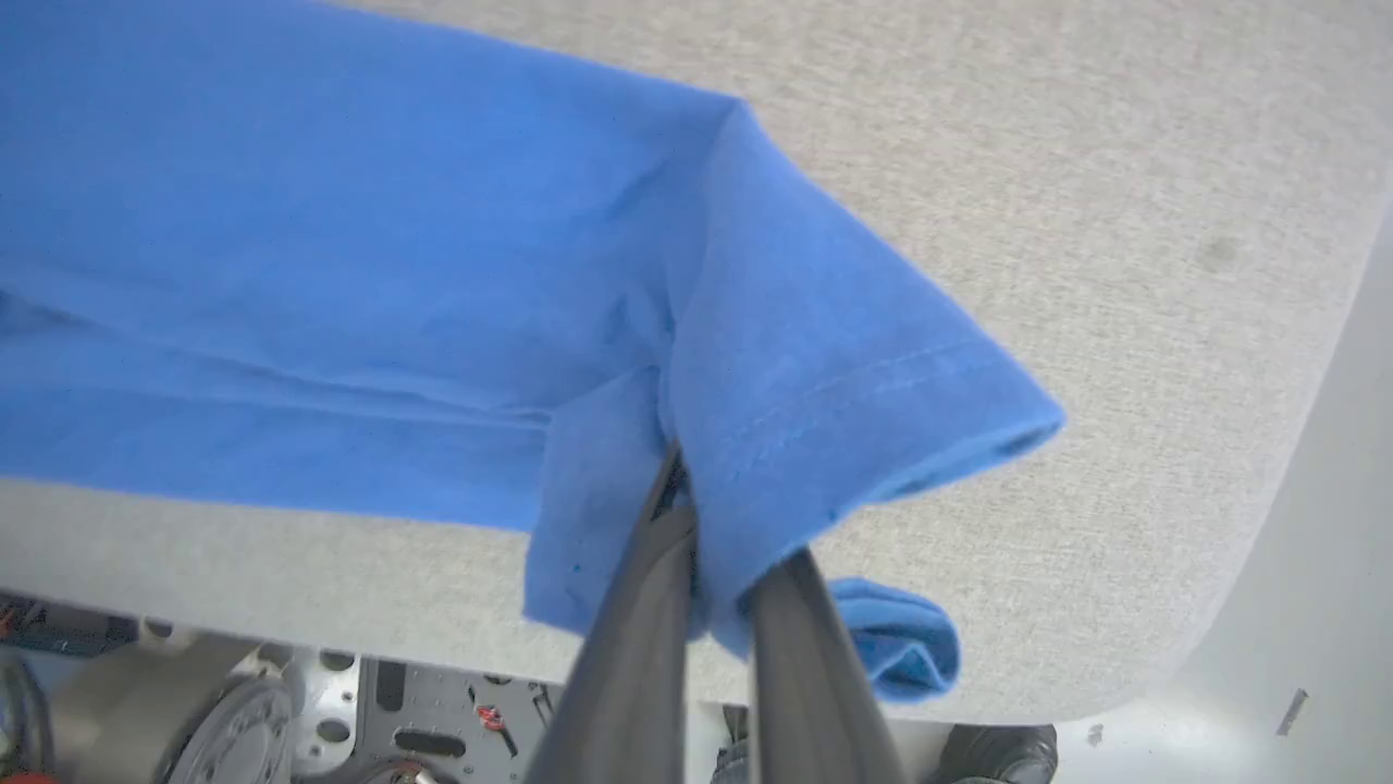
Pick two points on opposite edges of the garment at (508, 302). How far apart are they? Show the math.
Real size ≈ 13.7 cm
Edges: (455, 521), (569, 58)
Apparent size = √((569 − 455)² + (521 − 58)²) = 477 px
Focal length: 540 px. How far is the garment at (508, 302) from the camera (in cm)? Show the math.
Distance from the camera = focal length × real size / apparent size = 540 × 13.7 / 477 = 15.5 cm
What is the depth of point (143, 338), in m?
0.143
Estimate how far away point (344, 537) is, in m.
0.181
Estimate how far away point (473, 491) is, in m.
0.164
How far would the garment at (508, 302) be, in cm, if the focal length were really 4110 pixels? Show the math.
Distance from the camera = focal length × real size / apparent size = 4110 × 13.7 / 477 = 118.0 cm
